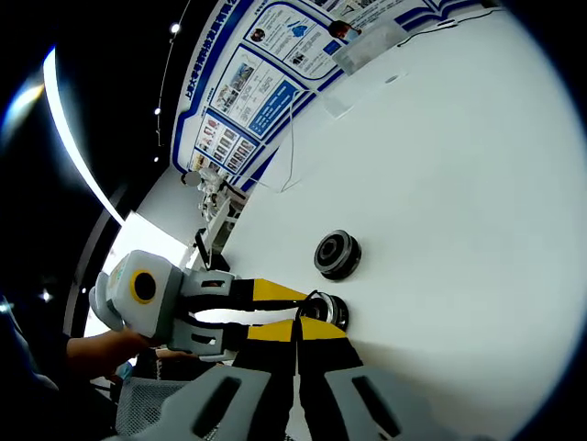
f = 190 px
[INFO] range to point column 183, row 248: 3.70 metres.
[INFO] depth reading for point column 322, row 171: 0.34 metres.
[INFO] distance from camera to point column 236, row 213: 2.20 metres.
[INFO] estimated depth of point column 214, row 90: 2.03 metres.
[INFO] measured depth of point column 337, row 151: 0.33 metres.
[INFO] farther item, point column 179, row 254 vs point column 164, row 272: Point column 179, row 254.
